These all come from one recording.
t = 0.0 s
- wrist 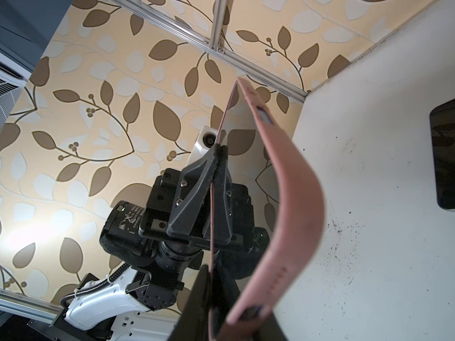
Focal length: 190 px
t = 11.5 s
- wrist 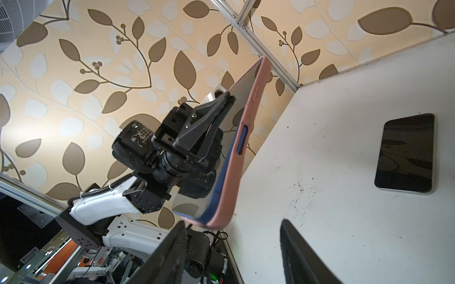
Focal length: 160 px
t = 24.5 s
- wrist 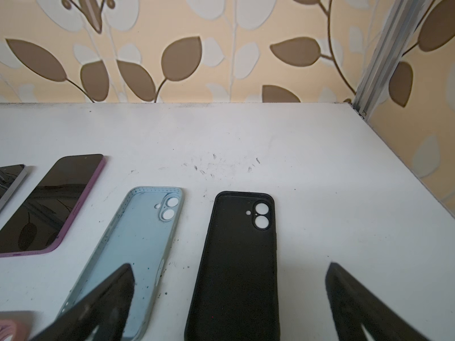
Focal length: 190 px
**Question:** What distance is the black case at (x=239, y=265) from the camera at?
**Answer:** 0.191 meters.

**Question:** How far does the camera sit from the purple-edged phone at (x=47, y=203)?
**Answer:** 0.245 meters.

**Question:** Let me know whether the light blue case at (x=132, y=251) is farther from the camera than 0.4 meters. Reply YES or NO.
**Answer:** NO.

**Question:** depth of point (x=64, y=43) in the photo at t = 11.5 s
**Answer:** 0.583 meters.

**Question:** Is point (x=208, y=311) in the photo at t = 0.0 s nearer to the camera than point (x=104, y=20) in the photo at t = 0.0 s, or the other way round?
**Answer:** Point (x=208, y=311) in the photo at t = 0.0 s.

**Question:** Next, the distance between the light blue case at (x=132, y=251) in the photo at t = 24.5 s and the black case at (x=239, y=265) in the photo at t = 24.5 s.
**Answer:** 0.114 meters.

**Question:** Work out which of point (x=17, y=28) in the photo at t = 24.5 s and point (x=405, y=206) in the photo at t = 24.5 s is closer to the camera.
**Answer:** Point (x=405, y=206) in the photo at t = 24.5 s.

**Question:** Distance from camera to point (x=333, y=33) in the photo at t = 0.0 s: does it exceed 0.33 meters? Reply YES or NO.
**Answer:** YES.

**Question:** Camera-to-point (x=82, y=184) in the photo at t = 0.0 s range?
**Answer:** 0.670 meters.

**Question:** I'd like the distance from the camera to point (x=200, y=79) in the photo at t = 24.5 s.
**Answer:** 0.456 meters.

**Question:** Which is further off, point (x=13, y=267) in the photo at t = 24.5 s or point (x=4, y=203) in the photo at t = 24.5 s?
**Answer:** Point (x=4, y=203) in the photo at t = 24.5 s.

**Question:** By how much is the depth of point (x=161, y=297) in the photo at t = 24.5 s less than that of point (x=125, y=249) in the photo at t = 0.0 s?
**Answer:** 0.070 meters.

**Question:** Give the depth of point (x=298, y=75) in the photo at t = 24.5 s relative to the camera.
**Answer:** 0.441 meters.

